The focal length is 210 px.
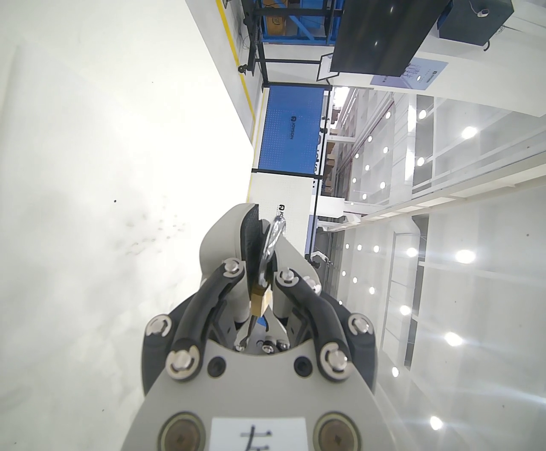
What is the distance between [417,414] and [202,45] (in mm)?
7823

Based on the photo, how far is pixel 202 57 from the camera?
0.274m

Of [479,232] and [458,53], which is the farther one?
[479,232]

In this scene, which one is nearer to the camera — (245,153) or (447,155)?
(245,153)

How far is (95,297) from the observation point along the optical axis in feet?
0.576

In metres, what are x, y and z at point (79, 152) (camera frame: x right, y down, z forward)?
(-0.134, -0.053, 0.139)

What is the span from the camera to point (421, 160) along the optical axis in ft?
16.388

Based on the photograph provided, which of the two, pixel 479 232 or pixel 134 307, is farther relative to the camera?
pixel 479 232

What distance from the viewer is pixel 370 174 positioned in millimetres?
6413

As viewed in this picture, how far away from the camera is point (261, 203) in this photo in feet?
11.194

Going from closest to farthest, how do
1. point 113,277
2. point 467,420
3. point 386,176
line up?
1. point 113,277
2. point 467,420
3. point 386,176

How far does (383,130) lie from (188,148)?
7176 millimetres

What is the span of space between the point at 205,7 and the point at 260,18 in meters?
0.957

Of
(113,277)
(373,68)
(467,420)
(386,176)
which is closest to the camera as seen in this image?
(113,277)

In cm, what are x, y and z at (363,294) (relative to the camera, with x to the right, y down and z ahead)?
(322.6, 227.1, 661.7)

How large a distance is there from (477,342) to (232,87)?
251.02 inches

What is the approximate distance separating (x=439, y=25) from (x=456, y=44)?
0.359 metres

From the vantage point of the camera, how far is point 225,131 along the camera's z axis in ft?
1.313

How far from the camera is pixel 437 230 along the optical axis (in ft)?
16.027

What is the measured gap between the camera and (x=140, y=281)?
23.3cm

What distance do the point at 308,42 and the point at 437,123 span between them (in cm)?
411.2

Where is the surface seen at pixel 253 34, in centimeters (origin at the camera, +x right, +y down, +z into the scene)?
(-12.8, -201.0, 204.3)

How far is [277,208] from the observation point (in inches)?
131.82
